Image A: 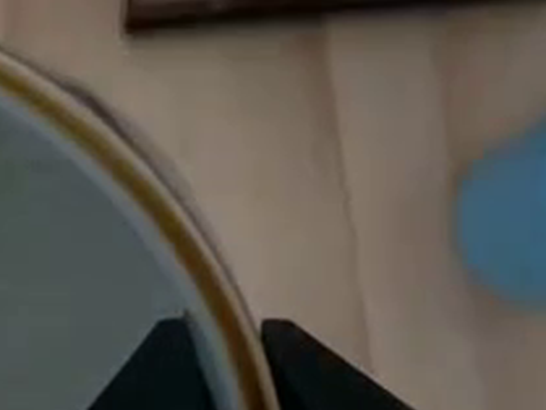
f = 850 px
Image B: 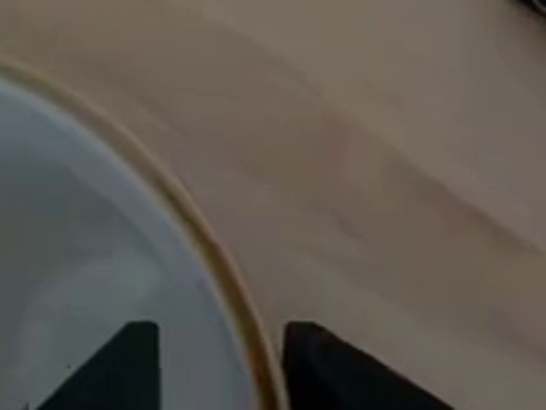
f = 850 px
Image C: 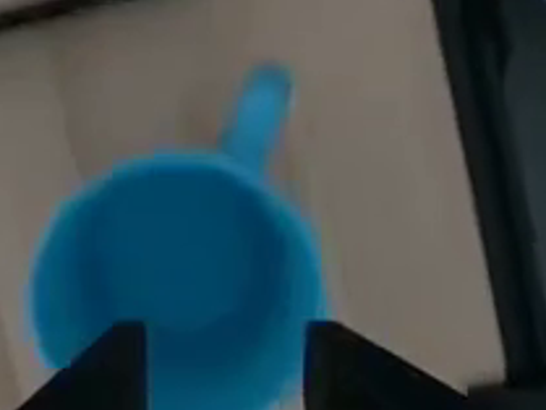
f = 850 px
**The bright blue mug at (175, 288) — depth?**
28.8cm

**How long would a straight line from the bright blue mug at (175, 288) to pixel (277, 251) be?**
4.1cm

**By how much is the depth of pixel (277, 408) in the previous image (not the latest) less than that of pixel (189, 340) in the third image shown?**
19.6cm

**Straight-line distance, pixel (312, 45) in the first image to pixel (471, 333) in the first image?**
14.2cm

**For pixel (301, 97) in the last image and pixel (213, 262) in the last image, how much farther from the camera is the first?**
5.9cm

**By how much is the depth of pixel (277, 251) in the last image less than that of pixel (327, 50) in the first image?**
11.1cm

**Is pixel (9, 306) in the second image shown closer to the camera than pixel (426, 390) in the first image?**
Yes

